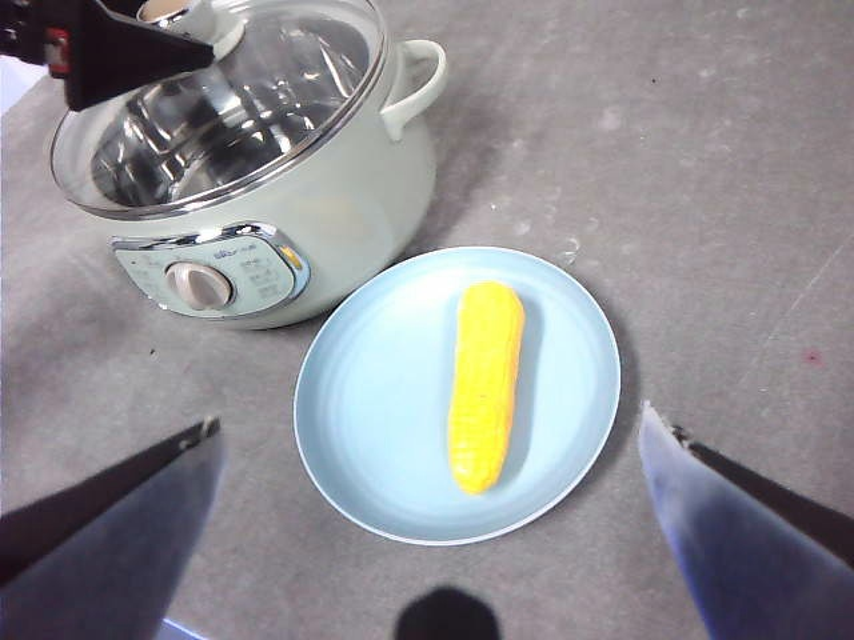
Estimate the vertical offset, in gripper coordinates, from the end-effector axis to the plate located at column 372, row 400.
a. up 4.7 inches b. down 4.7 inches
b
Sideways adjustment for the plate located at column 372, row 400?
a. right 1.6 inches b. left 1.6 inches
b
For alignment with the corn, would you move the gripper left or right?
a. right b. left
a
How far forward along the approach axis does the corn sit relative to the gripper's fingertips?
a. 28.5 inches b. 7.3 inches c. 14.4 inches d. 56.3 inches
b
